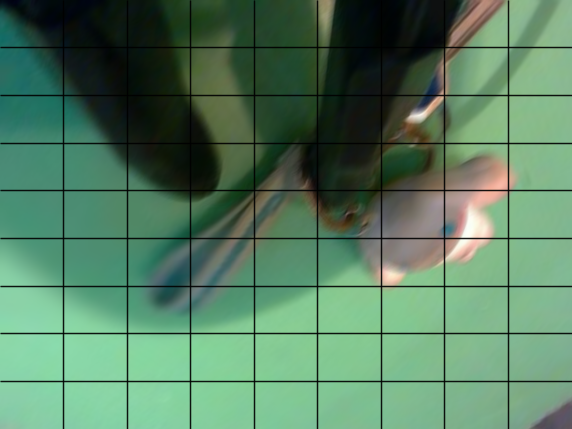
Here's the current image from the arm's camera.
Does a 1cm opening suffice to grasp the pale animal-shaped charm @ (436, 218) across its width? no
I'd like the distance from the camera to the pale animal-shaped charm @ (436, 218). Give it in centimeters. 9.8cm
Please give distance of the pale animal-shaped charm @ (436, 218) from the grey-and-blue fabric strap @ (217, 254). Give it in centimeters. 6.2cm
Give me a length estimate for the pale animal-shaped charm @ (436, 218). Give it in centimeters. 4.3cm
